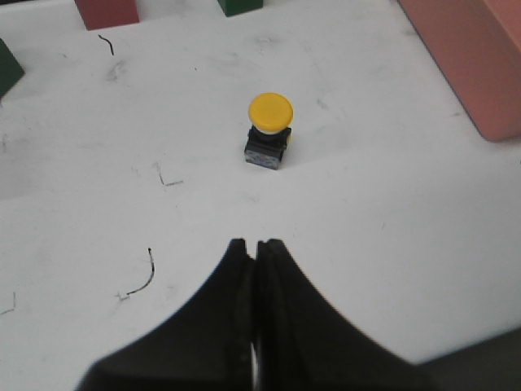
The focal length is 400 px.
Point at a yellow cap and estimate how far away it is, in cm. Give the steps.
Pixel: (270, 112)
Endpoints: (249, 112), (292, 112)
Apparent size = 292 − 249 = 43 px
Physical size ≈ 3.6 cm
Distance = focal length × physical size ÷ apparent size = 400 × 3.6 ÷ 43 = 33.5 cm
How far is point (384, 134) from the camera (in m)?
0.420
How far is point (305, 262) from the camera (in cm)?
35.5
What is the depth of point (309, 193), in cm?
38.6
